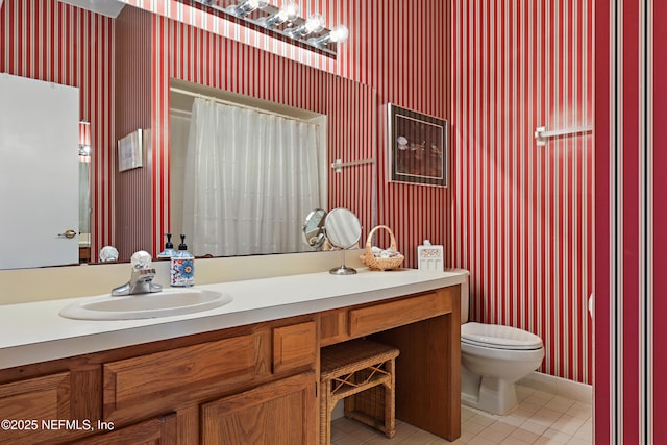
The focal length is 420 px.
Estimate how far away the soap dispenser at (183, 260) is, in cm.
160.4
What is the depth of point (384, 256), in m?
2.261
